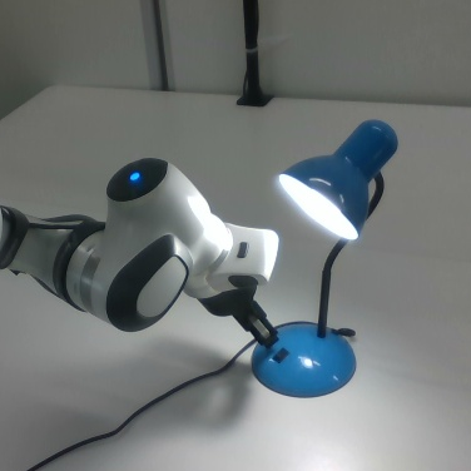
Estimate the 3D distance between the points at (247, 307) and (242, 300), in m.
0.016
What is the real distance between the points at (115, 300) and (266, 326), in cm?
25.0
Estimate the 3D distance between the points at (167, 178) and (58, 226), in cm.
14.6
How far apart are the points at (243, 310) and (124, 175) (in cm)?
23.6
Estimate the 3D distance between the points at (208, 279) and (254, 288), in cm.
9.0
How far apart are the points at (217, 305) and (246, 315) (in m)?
0.043
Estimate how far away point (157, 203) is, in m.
0.769
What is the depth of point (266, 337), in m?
0.925
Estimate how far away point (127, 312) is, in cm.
77.5
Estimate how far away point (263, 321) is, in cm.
97.5
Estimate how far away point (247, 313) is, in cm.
92.1
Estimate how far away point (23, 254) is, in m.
0.812
